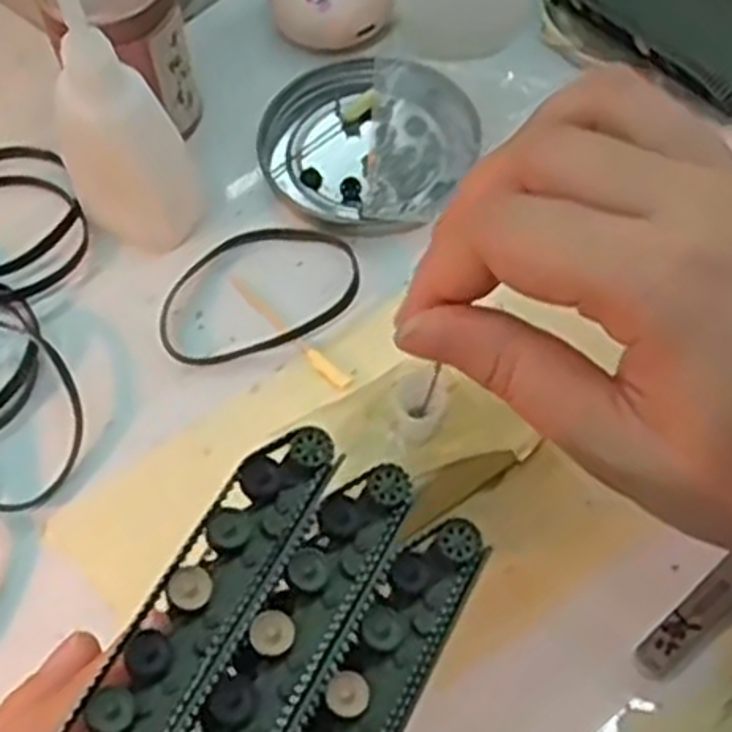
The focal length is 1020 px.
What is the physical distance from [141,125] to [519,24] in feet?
0.508

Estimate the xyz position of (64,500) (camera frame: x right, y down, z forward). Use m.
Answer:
(-0.092, 0.041, 0.310)

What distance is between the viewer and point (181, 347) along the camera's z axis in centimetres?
33.3

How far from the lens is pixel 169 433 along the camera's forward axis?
0.319 metres

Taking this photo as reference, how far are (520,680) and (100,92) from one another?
21.0 centimetres

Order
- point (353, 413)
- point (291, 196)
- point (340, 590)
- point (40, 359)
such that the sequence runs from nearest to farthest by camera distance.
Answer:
point (340, 590), point (353, 413), point (40, 359), point (291, 196)

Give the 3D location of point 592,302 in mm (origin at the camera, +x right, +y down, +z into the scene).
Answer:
(47, -13, 213)

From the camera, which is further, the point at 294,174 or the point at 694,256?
the point at 294,174

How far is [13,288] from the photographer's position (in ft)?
1.132

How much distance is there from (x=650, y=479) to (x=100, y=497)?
16.8cm

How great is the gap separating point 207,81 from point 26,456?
16.9cm

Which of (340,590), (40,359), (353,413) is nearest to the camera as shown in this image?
(340,590)

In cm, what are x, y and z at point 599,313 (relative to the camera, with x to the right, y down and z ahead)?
(4.9, -1.1, 21.3)

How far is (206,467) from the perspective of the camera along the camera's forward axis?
0.313 meters

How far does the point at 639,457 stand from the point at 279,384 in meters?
0.137

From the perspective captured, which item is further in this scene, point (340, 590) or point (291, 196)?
point (291, 196)

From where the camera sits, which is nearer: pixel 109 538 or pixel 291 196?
pixel 109 538

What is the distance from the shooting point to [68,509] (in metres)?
0.308

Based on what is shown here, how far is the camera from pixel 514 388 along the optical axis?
235 mm

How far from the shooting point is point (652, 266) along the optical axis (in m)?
0.204

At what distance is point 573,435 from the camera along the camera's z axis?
0.749 ft

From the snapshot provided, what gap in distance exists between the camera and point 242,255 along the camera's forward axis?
354 millimetres
